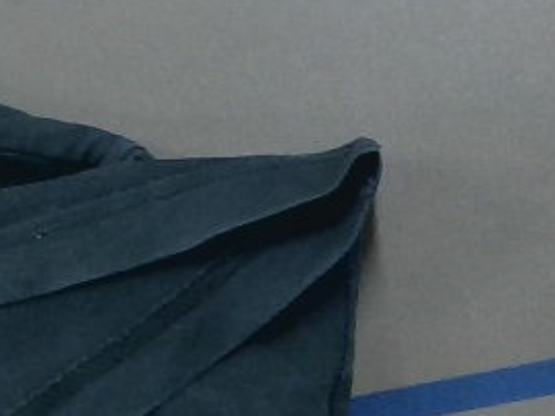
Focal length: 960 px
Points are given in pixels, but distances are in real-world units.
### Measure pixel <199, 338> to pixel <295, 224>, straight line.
around 0.042 metres

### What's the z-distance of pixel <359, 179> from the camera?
around 0.274 metres

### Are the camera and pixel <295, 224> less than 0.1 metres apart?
no

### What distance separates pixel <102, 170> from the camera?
around 0.279 metres

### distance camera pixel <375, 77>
around 0.283 metres

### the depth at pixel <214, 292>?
around 0.272 metres

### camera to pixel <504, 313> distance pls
around 0.272 metres

